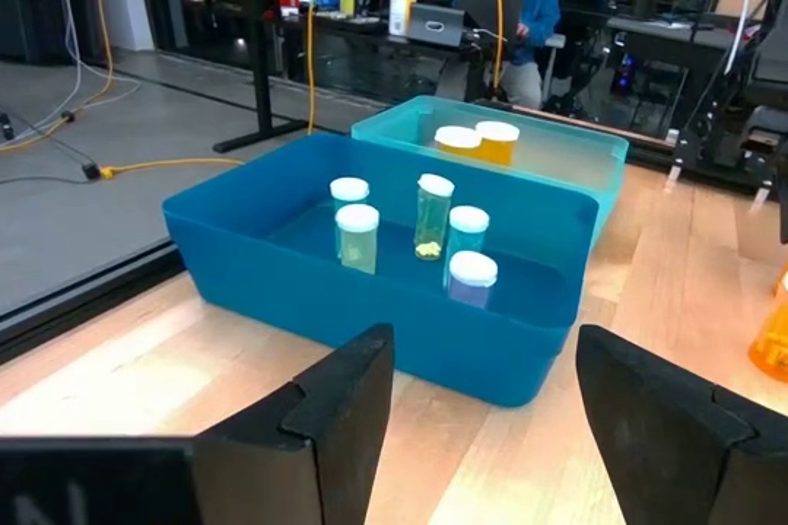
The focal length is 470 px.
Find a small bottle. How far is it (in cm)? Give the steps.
Position in the image: (434, 196)
Edge pixels: (426, 260), (437, 175)
Apparent size = √((437 − 426)² + (260 − 175)²) = 86 px
Actual size ≈ 7.0 cm
Depth = focal length × actual size ÷ apparent size = 470 × 7.0 ÷ 86 = 38.3 cm
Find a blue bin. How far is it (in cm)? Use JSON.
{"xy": [250, 220], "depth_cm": 36.1}
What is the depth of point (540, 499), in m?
0.221
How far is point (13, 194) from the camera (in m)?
1.751
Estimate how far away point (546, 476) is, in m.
0.232
